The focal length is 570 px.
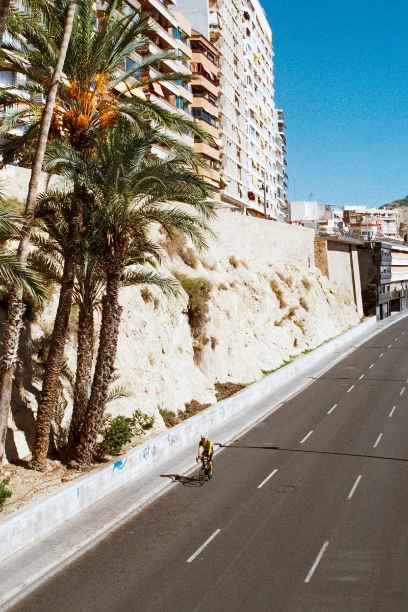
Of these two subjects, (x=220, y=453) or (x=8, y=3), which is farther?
(x=220, y=453)

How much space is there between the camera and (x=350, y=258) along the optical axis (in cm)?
6738

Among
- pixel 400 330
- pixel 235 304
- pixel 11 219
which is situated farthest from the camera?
pixel 400 330

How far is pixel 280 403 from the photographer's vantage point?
28406 mm

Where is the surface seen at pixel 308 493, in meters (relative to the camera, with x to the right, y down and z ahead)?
(2.85, 5.14, 15.69)

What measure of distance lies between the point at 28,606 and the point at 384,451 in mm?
13448

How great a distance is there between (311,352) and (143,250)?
2387cm

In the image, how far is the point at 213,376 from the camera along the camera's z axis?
95.7 feet

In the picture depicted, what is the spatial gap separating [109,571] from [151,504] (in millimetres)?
3958

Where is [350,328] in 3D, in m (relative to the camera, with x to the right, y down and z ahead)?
(13.96, 2.12, 54.75)

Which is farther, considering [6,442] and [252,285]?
[252,285]

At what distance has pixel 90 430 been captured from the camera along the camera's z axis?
648 inches

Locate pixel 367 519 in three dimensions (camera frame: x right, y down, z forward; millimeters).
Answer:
(3920, 5115, 13703)

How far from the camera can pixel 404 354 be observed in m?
43.4

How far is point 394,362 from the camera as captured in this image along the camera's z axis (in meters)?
40.0

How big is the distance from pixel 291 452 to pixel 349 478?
10.7 ft

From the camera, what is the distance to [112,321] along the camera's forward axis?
666 inches

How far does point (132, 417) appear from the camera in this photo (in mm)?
20094

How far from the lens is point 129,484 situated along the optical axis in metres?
16.8

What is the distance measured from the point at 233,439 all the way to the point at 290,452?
2.79m

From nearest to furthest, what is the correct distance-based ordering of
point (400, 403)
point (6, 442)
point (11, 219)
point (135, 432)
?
point (11, 219) < point (6, 442) < point (135, 432) < point (400, 403)

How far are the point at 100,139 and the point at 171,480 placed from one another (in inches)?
401

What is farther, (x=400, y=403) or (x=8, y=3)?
(x=400, y=403)
